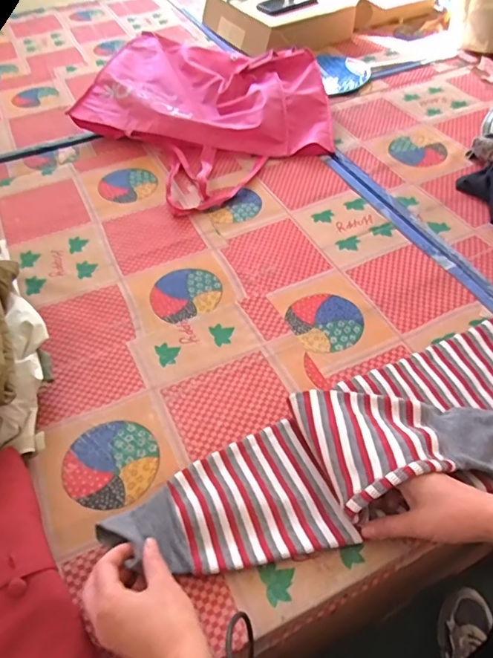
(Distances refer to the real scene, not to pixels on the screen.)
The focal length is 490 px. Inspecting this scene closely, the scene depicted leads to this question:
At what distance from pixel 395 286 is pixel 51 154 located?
779mm

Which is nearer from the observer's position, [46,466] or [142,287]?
[46,466]

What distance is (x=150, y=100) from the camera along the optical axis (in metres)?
1.06

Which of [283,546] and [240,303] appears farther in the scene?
[240,303]

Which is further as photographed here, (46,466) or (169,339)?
(169,339)

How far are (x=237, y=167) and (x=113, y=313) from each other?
0.45m

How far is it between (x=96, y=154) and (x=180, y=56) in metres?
0.39

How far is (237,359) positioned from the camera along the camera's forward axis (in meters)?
0.68

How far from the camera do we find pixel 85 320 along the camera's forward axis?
0.75 metres

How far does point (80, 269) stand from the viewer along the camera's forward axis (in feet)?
2.68

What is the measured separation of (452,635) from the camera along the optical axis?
860mm

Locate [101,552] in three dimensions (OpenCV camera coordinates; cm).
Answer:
(-15.2, 23.3, 51.7)

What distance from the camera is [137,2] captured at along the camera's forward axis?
5.657 feet

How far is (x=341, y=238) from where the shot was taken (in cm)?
85.1

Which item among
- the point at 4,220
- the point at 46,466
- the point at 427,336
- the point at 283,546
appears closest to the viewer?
the point at 283,546

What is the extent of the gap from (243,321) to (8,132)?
2.713ft

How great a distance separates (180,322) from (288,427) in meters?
0.24

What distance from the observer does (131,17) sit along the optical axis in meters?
1.64

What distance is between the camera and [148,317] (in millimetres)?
743

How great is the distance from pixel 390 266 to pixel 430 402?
0.895 ft

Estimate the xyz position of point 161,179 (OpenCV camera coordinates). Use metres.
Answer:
(-0.170, -0.299, 0.988)

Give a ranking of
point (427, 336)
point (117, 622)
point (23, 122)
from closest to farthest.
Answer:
point (117, 622) → point (427, 336) → point (23, 122)

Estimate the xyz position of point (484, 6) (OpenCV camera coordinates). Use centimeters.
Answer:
(58.0, -78.6, 120.5)
